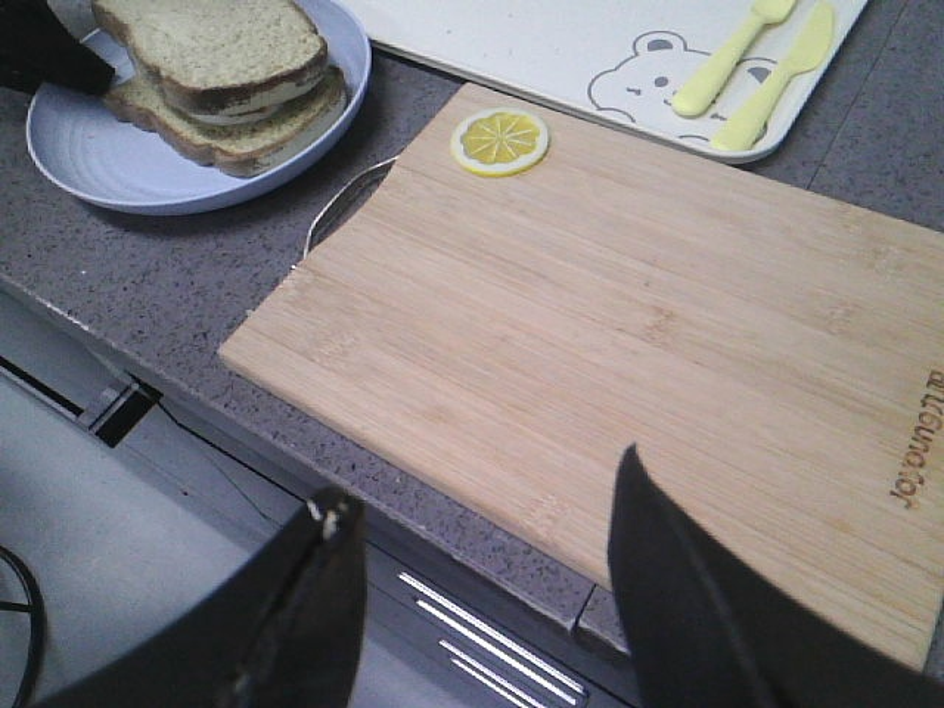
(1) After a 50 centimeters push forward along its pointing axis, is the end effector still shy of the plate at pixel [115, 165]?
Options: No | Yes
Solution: No
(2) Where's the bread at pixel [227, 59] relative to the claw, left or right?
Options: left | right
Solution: left
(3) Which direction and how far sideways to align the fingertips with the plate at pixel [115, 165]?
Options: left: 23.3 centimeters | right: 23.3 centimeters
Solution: left: 23.3 centimeters
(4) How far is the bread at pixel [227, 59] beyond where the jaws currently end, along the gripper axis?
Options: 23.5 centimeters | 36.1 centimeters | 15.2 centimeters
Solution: 36.1 centimeters
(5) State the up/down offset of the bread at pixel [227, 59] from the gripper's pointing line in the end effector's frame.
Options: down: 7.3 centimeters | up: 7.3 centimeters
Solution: up: 7.3 centimeters
